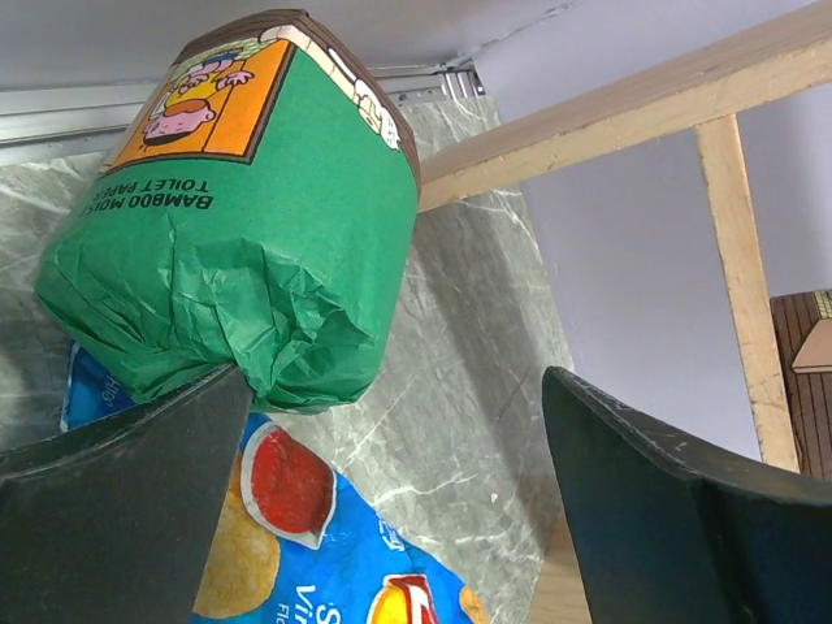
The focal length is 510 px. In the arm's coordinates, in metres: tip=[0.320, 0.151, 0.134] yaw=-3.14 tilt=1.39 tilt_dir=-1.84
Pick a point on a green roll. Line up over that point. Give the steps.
Green roll: pixel (241, 233)
Spot straight below the gripper: (351, 382)
Error right in the image ≈ -0.048 m
Error up in the image ≈ 0.029 m
Image right, in the arm's axes = (cos(yaw), sin(yaw)) = (cos(-3.14), sin(-3.14)) = (-1.000, -0.002)
Image up, in the arm's axes = (-sin(yaw), cos(yaw)) = (0.002, -1.000)
Move = error right * image right + error up * image up = -0.048 * (-1.000, -0.002) + 0.029 * (0.002, -1.000) = (0.048, -0.029) m
New position = tip + move = (0.320, 0.151) + (0.048, -0.029) = (0.368, 0.122) m
Distance to move = sqrt(0.048^2 + (-0.029)^2) = 0.056 m
Lined up already (within 0.02 m)? 0.056 >= 0.02, so no
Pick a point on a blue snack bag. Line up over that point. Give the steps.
Blue snack bag: pixel (304, 553)
Spot straight below the gripper: (351, 382)
Error right in the image ≈ 0.053 m (measured parallel to the ground, though from here the point appears left of the landing spot)
Error up in the image ≈ -0.055 m
Image right, in the arm's axes = (cos(yaw), sin(yaw)) = (cos(-3.14), sin(-3.14)) = (-1.000, -0.002)
Image up, in the arm's axes = (-sin(yaw), cos(yaw)) = (0.002, -1.000)
Move = error right * image right + error up * image up = 0.053 * (-1.000, -0.002) + (-0.055) * (0.002, -1.000) = (-0.053, 0.055) m
New position = tip + move = (0.320, 0.151) + (-0.053, 0.055) = (0.267, 0.206) m
Distance to move = sqrt((-0.053)^2 + 0.055^2) = 0.076 m
Lined up already (within 0.02 m)? 0.076 >= 0.02, so no
